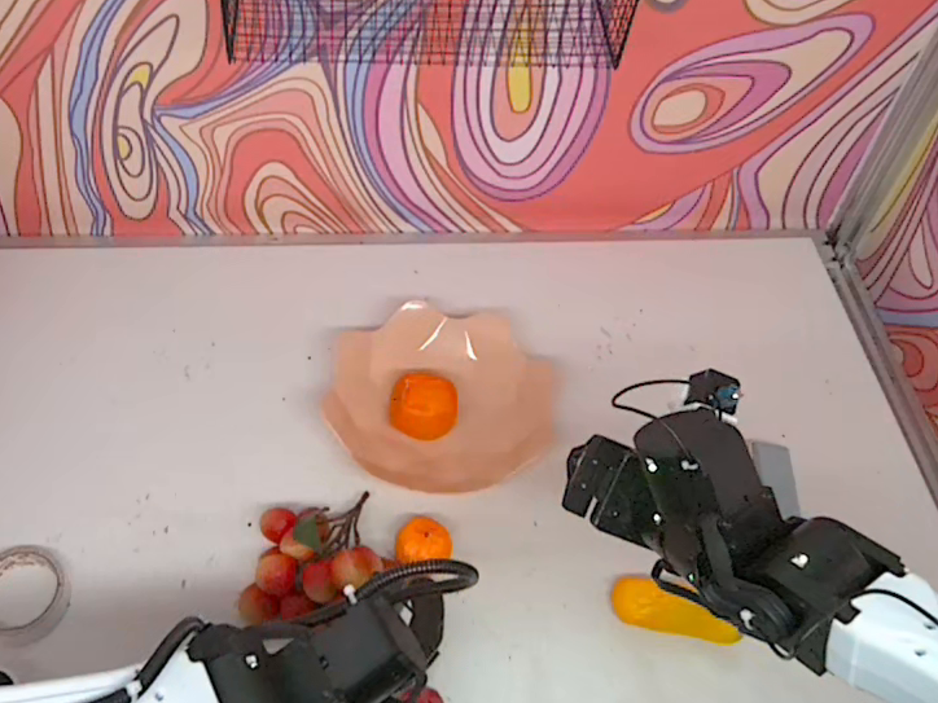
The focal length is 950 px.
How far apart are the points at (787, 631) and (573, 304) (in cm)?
65.6
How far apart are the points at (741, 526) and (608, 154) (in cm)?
67.2
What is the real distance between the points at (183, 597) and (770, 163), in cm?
88.8
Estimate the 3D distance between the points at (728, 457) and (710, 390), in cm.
13.4
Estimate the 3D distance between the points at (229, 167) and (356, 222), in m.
0.18
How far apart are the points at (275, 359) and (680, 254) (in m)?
0.56
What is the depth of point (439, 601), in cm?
89.9
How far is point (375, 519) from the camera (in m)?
0.98
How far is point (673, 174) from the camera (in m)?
1.22
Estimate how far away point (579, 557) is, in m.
0.96
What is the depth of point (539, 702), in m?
0.86
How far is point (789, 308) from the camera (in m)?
1.18
